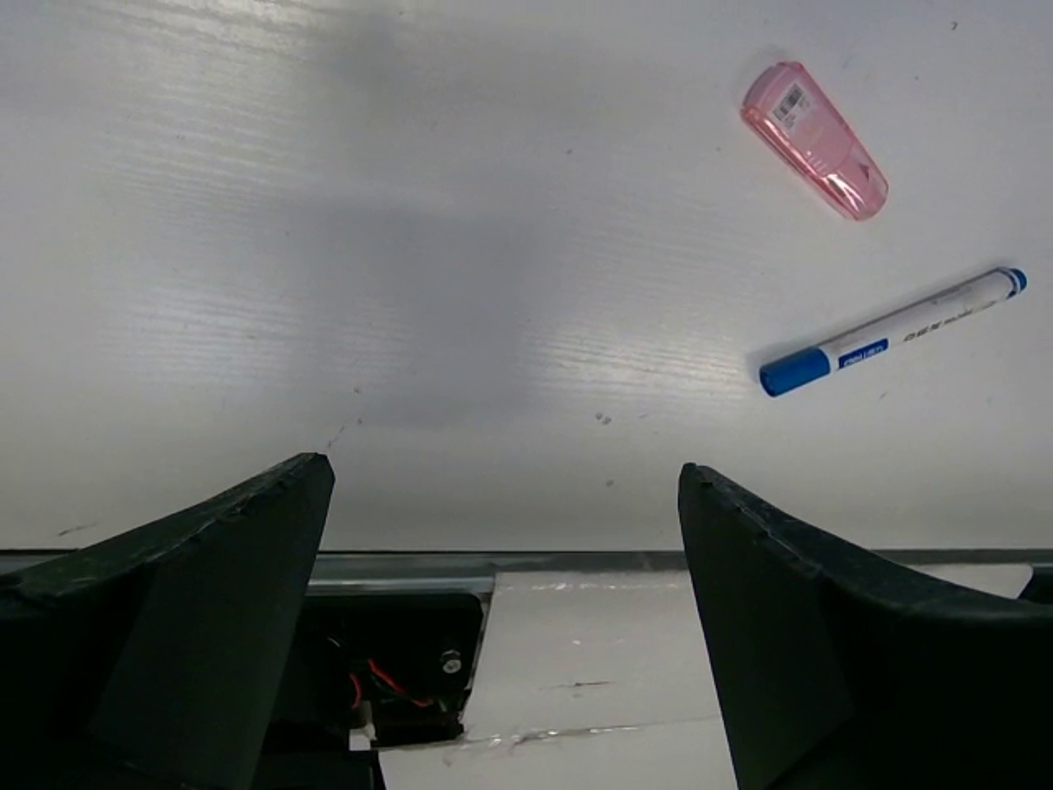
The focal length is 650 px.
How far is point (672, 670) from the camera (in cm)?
42.3
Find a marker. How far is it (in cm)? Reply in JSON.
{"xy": [899, 329], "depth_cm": 32.2}
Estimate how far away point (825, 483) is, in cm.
37.8
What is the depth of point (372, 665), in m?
0.35
